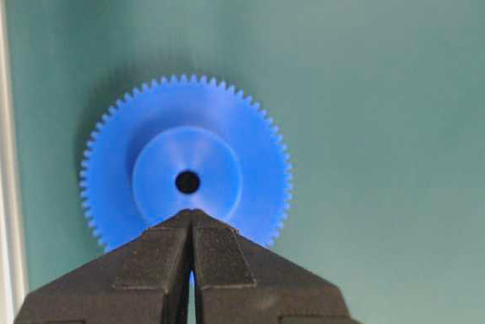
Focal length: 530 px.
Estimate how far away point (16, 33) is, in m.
0.27
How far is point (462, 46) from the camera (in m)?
0.28
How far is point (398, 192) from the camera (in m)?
0.28
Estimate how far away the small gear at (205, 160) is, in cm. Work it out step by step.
Physical size ≈ 10.0 cm
Edge pixels: (82, 165), (288, 158)
Size in the image = √((288 − 82)² + (165 − 158)²) = 206 px
Distance = focal length × physical size / size in the image = 530 × 10.0 / 206 = 25.7 cm
